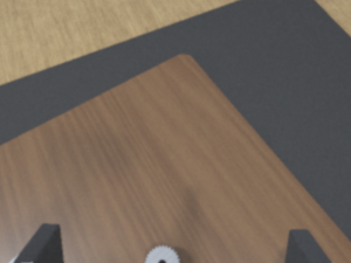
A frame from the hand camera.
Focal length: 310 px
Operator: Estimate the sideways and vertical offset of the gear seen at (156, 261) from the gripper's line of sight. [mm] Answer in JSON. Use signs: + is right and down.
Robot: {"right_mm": -14, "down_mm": 92}
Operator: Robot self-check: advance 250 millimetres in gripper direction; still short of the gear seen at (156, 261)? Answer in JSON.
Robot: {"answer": false}
